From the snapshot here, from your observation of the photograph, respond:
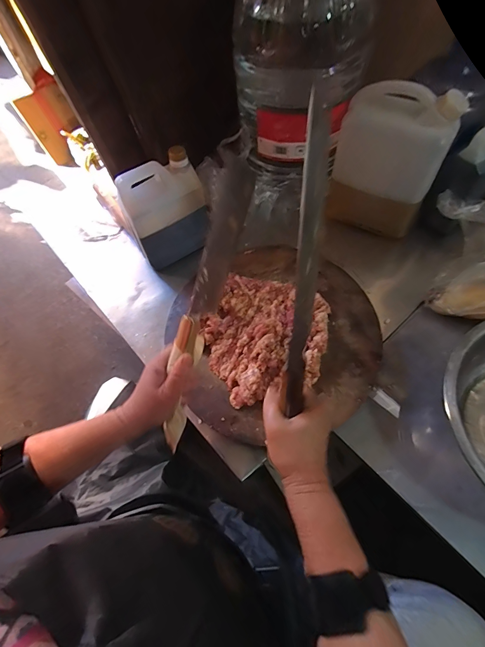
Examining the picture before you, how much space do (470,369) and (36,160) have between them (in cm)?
245.2

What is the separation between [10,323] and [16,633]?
1482 millimetres

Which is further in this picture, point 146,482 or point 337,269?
point 337,269

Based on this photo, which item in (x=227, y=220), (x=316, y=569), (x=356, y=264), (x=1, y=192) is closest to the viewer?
(x=316, y=569)

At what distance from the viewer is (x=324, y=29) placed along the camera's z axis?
0.547 meters

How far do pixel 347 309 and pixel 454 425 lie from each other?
9.96 inches

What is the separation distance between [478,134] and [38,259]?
166.2 cm

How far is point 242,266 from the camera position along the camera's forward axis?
0.685 metres

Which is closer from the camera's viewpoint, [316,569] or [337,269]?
[316,569]

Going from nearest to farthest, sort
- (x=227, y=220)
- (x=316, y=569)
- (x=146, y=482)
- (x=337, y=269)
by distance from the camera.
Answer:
(x=316, y=569), (x=227, y=220), (x=146, y=482), (x=337, y=269)

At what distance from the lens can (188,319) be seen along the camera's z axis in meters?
0.375

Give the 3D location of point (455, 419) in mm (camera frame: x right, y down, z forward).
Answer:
(304, 137, 471)

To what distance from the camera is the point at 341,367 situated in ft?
1.845

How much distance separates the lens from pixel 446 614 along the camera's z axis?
45.6cm

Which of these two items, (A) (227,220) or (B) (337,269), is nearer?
(A) (227,220)

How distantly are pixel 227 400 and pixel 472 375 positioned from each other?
44.2 cm

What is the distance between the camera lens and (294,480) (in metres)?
0.309

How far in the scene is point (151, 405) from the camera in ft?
1.249

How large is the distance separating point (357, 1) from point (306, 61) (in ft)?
0.351

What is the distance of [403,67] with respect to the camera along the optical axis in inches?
28.42

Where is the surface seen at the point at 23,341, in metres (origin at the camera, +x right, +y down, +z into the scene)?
(-0.864, 0.072, 1.299)

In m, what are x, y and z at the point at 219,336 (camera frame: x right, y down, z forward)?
(-0.041, 0.023, 0.581)

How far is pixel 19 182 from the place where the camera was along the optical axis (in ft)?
5.794
